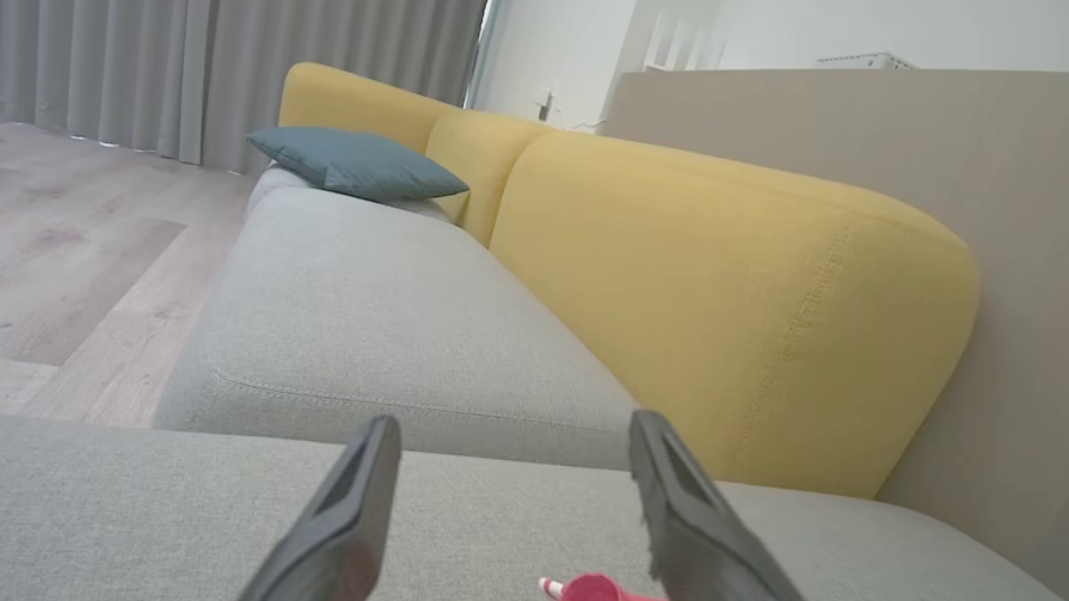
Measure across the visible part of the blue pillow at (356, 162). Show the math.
Actual size ≈ 65.0 cm
Opposite edges: (247, 138), (467, 188)
Apparent size = √((467 - 247)² + (188 - 138)²) = 226 px
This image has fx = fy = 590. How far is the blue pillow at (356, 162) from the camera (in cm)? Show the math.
Distance from the camera = focal length × actual size / apparent size = 590 × 65.0 / 226 = 169.7 cm
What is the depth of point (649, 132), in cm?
156.8
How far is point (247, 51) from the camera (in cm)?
304.8
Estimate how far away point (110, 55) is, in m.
2.850
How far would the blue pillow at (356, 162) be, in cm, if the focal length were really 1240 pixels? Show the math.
Distance from the camera = focal length × actual size / apparent size = 1240 × 65.0 / 226 = 356.6 cm
